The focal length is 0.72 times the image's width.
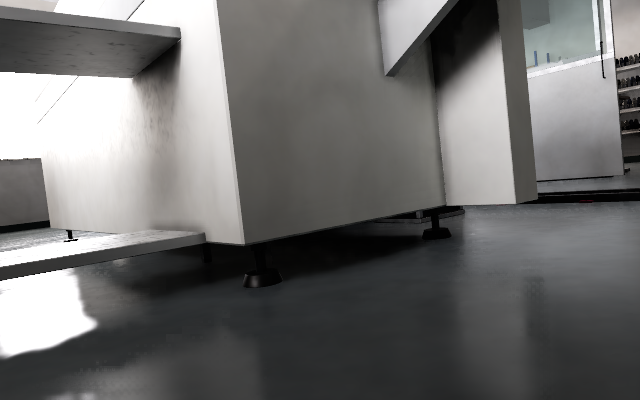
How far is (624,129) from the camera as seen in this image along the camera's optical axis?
21.895 ft

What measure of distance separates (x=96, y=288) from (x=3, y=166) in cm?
629.7

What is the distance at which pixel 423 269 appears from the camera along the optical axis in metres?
1.184

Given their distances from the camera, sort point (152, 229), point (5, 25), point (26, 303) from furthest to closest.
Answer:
point (152, 229), point (26, 303), point (5, 25)

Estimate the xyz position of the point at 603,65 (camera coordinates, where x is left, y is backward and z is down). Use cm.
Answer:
(-240.7, -392.4, -114.2)

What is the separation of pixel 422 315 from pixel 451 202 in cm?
81.7

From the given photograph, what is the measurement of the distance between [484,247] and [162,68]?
1.094m

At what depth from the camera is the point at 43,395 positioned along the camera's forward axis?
647mm

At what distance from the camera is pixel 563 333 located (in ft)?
2.178

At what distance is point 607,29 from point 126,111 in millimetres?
3969

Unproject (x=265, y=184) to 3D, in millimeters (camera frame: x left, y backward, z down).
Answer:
(134, -1137, -38)

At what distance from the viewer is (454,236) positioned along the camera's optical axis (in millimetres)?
1672

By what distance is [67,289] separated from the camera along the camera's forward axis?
1.461m

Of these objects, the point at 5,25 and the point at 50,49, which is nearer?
the point at 5,25

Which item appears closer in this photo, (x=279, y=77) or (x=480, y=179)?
(x=279, y=77)

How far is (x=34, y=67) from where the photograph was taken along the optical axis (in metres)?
1.337

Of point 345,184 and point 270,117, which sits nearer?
point 270,117

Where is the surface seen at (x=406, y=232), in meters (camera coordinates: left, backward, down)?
(-0.359, -1.921, 0.135)

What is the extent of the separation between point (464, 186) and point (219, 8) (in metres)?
0.926

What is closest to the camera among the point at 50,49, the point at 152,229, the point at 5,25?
the point at 5,25

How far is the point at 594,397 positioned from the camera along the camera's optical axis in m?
0.484

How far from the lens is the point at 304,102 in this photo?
4.002 feet

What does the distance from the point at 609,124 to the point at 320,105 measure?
3667 millimetres
